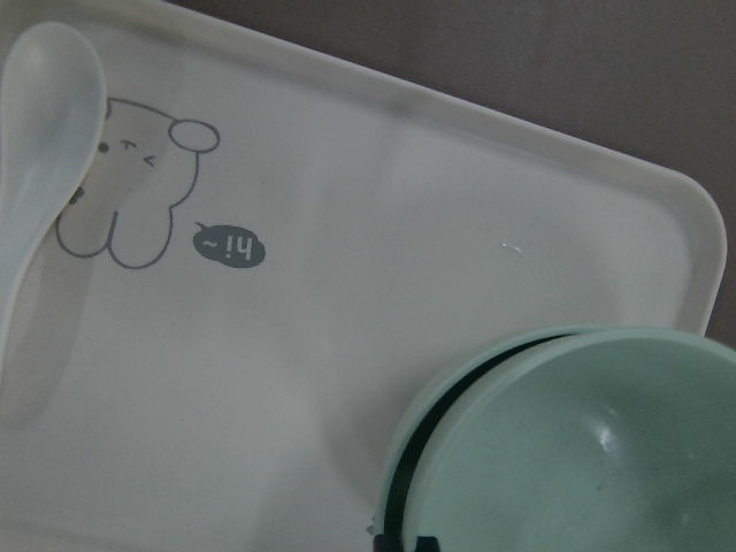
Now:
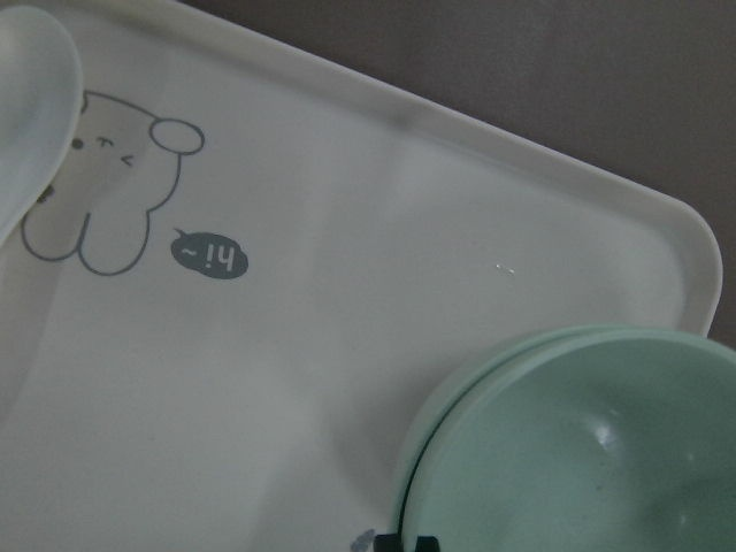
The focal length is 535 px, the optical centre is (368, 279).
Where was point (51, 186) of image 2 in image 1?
[81, 188]
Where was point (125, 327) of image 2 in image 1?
[154, 316]
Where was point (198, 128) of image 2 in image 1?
[213, 127]
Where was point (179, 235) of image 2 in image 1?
[200, 228]
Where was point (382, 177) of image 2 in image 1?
[388, 165]
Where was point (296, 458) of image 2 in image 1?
[317, 434]
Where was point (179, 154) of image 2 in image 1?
[197, 152]
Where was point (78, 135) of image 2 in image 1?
[104, 139]
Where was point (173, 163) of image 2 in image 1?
[191, 161]
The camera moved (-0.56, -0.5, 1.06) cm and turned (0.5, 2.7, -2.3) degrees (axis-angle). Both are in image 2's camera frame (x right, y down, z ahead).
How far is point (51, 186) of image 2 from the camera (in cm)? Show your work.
Match in image 1: (81, 188)
Lens distortion: small
Without the rotation = (81, 188) rotated by (-0.5, -2.7, 2.3) degrees = (52, 178)
Shift in y = 178 - 186 = -8 px, too small to triangulate
Depth by eye ~ 18.8 cm
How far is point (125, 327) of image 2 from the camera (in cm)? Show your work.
Match in image 1: (154, 316)
Lens distortion: small
Without the rotation = (154, 316) rotated by (-0.5, -2.7, 2.3) degrees = (123, 312)
Shift in y = 312 - 327 = -15 px
Pixels from centre = 312 - 279 = 33 px
Depth = (focal length * move down - pixels from centre * move ahead) / shift = (535 * (-0.5) - 33 * 1.06) / (-15) = (-267.5 - 34.98) / (-15) = -302.48 / (-15) = 20.2 cm
